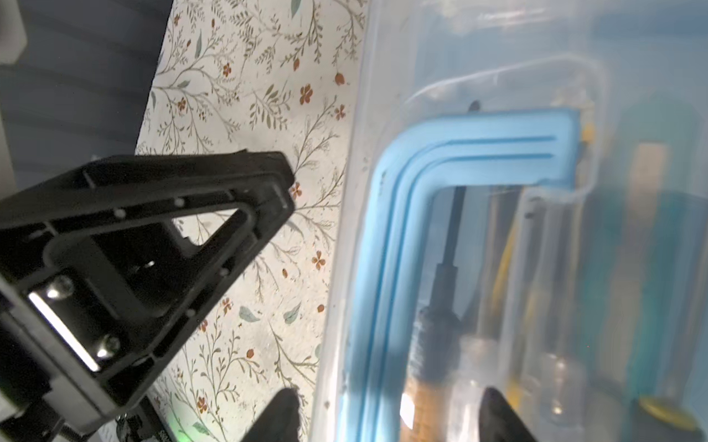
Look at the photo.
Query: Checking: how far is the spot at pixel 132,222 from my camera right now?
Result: Relative to the camera, the spot at pixel 132,222 sits at a depth of 11.7 centimetres.
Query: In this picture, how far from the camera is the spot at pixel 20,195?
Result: The z-distance from the camera to the spot at pixel 20,195 is 12.2 centimetres.
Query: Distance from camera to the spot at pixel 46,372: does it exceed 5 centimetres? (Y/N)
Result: Y
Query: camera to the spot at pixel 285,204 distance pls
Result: The z-distance from the camera to the spot at pixel 285,204 is 13.0 centimetres.
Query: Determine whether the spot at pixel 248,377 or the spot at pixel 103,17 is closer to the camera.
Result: Between the spot at pixel 248,377 and the spot at pixel 103,17, the lens is nearest to the spot at pixel 248,377.
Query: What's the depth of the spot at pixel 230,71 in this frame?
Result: The camera is separated from the spot at pixel 230,71 by 39.9 centimetres.
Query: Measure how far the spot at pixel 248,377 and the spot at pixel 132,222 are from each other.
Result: The straight-line distance between the spot at pixel 248,377 and the spot at pixel 132,222 is 28.5 centimetres.
